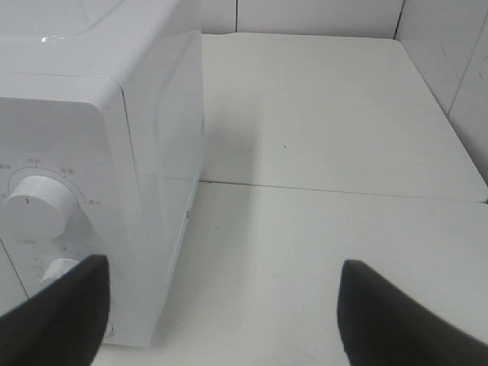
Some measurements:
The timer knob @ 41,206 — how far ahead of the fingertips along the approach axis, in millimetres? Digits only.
116
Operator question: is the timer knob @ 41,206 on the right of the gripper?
no
